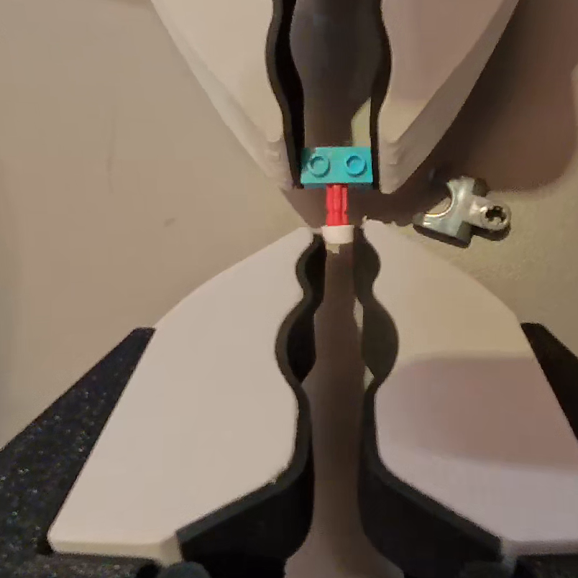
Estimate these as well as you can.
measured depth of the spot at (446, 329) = 9.3 cm
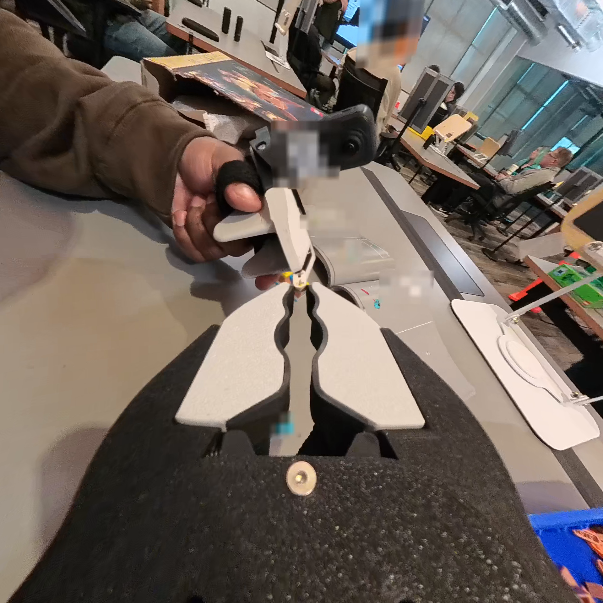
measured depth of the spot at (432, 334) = 32.6 cm
